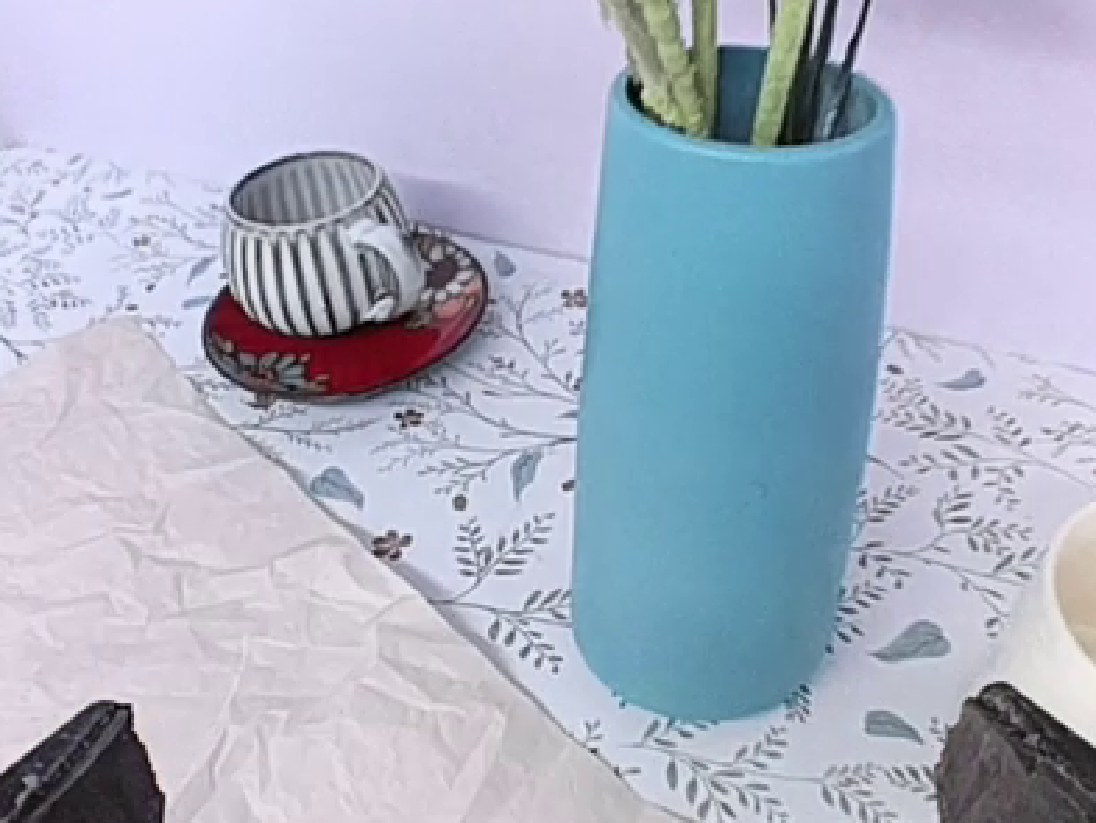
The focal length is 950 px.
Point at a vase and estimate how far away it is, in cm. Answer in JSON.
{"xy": [740, 258], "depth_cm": 21.2}
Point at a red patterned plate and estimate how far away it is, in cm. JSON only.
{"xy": [355, 364], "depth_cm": 48.2}
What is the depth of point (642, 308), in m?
0.231
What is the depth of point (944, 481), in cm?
39.3
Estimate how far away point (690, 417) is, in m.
0.237
